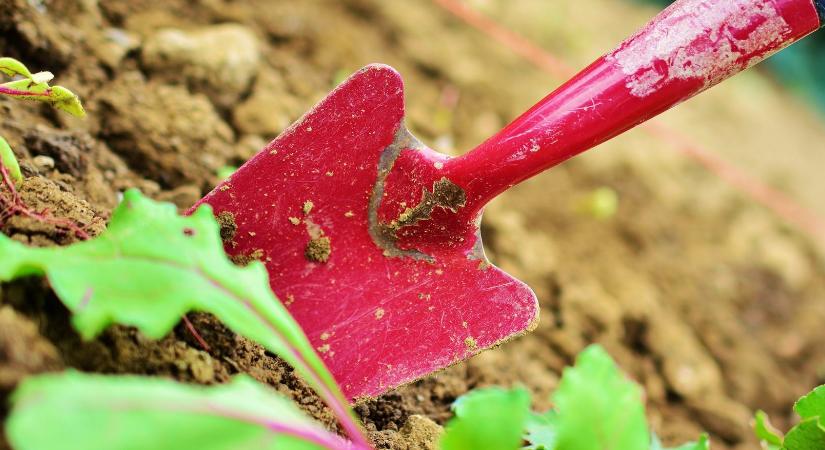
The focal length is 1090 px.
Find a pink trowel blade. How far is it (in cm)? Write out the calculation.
Position in the image: (347, 254)
Edge pixels: (284, 134), (446, 365)
Size in the image = √((446 - 284)² + (365 - 134)²) = 282 px
Physical size ≈ 8.0 cm
Distance from the camera = focal length · physical size / size in the image = 1090 · 8.0 / 282 = 30.9 cm
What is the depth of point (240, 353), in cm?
29.0
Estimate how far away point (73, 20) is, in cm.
38.5
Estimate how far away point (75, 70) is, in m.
0.368
